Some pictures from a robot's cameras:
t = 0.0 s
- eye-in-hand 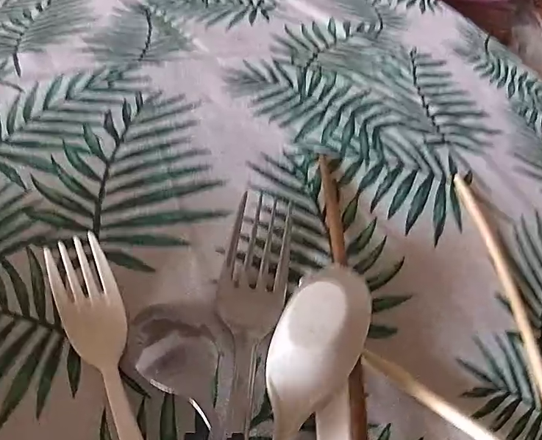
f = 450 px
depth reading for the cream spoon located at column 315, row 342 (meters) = 0.14
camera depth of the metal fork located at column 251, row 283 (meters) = 0.18
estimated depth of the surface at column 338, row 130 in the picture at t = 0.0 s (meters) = 0.25
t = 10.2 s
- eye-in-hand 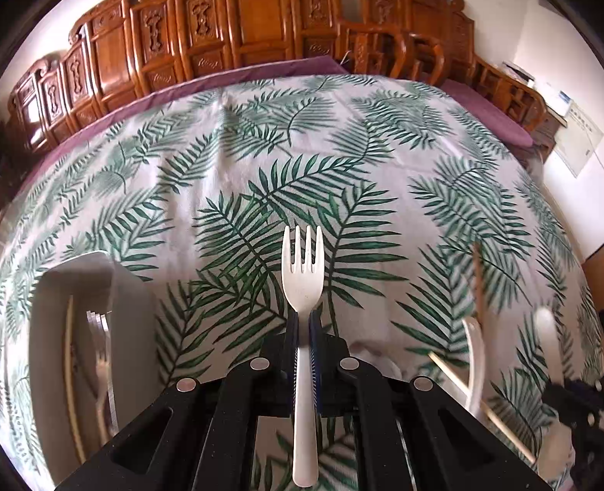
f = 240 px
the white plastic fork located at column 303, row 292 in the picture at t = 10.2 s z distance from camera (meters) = 0.14
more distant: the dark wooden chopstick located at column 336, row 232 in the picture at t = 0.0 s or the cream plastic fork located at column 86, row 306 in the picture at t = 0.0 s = dark wooden chopstick
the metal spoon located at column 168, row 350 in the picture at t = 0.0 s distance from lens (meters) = 0.15
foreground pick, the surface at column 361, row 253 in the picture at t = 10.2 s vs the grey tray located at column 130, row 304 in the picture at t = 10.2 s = grey tray located at column 130, row 304 in the picture at t = 10.2 s
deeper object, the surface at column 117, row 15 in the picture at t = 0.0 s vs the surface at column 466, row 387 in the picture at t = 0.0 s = surface at column 117, row 15 in the picture at t = 0.0 s
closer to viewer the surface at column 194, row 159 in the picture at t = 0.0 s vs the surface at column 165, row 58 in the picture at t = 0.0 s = surface at column 194, row 159 in the picture at t = 0.0 s
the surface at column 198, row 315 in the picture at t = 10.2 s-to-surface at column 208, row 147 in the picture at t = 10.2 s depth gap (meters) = 0.10
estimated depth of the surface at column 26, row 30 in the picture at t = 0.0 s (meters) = 0.30
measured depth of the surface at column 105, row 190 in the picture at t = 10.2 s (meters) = 0.23
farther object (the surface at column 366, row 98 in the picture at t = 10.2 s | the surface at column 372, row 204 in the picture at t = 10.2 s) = surface at column 366, row 98 in the picture at t = 10.2 s
